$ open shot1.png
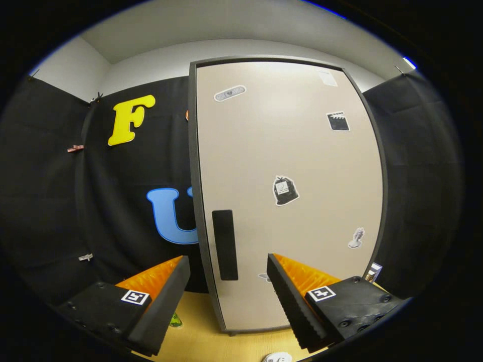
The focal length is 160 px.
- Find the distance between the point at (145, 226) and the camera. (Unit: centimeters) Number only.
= 69.8
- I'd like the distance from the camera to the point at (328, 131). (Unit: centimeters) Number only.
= 25.7
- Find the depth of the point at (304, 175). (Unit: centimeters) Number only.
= 25.5
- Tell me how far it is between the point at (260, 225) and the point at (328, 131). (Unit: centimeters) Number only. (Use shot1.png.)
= 22.4
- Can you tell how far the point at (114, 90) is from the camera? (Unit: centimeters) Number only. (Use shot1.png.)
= 73.0
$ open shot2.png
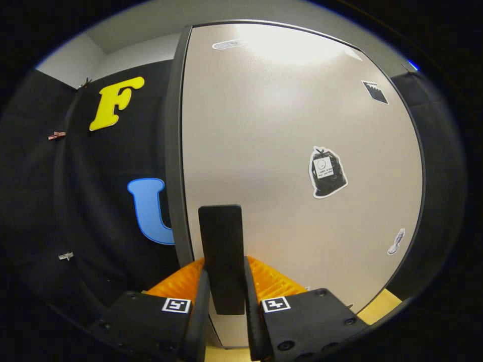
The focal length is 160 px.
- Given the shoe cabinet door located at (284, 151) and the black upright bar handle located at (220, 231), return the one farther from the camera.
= shoe cabinet door
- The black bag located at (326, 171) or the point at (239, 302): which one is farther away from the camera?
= black bag located at (326, 171)
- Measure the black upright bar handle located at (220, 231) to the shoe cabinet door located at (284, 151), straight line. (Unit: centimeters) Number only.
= 10.2
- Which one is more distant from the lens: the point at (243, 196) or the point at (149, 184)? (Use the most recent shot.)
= point at (149, 184)
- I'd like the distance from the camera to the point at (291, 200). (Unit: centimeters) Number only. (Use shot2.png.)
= 15.1
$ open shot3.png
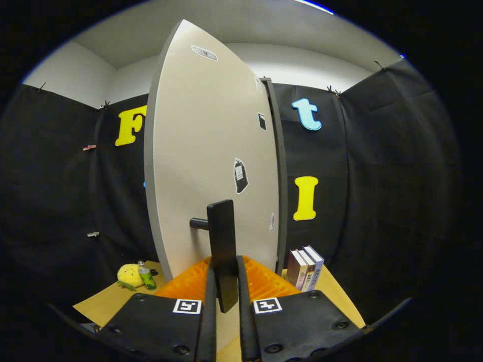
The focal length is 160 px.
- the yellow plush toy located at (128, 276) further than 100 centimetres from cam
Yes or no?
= No.
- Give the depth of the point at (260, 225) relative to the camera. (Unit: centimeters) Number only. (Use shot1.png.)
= 25.2
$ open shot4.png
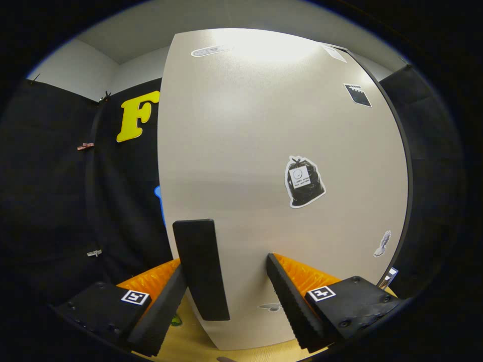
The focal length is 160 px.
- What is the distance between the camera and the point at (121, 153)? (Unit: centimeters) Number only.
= 64.1
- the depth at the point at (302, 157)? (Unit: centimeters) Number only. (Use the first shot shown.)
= 25.6
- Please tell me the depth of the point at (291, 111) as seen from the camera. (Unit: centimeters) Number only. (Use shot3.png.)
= 90.7
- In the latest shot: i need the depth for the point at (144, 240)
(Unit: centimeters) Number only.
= 62.2
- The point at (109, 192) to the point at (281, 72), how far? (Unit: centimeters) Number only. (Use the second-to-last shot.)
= 155.0
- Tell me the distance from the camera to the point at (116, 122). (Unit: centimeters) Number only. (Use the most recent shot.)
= 65.1
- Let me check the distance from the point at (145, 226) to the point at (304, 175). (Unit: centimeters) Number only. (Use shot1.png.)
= 78.0
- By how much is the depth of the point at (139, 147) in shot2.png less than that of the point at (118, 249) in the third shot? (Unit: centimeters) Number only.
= 24.3
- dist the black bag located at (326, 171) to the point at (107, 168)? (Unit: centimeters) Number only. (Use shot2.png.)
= 78.3
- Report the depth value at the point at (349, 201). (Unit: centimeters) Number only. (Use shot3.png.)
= 90.2
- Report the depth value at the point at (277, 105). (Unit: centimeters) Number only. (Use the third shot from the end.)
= 15.2
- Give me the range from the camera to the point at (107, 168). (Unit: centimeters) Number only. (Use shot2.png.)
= 55.1
